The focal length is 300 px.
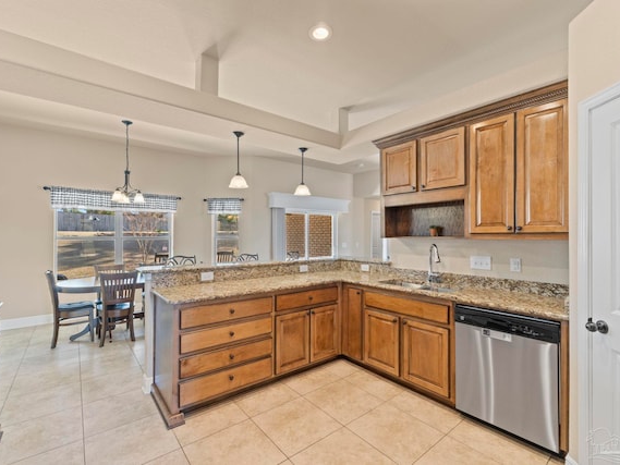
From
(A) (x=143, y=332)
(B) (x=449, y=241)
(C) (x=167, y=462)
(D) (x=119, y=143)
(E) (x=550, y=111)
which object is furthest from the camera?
(D) (x=119, y=143)

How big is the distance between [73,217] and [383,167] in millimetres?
4926

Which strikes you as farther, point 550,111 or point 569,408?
point 550,111

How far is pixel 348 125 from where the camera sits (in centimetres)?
384

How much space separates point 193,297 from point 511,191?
258 cm

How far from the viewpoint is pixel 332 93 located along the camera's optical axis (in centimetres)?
325

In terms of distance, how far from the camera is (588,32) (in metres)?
1.73

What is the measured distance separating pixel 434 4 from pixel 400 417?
2900 millimetres

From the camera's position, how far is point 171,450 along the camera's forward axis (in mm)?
1929

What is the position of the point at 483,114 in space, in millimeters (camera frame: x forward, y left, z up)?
(2572, -1432, 975)

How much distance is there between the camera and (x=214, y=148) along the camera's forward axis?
5.47 m

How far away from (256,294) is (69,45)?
2548mm

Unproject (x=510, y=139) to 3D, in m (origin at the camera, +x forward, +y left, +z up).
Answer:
(2.41, -1.55, 0.72)

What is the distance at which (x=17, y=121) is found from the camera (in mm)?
4101

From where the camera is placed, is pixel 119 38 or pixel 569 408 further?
pixel 119 38

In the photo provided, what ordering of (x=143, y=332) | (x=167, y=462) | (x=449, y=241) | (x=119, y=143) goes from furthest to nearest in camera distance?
(x=119, y=143) → (x=143, y=332) → (x=449, y=241) → (x=167, y=462)

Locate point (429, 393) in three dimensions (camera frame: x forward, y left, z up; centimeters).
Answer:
(258, -100, -135)

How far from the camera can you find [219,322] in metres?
2.41

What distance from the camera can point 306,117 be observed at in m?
4.00

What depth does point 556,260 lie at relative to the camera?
2.43m

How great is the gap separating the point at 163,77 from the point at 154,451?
10.4 feet

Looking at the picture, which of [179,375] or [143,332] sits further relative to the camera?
[143,332]

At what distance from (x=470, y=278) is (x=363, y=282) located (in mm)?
988
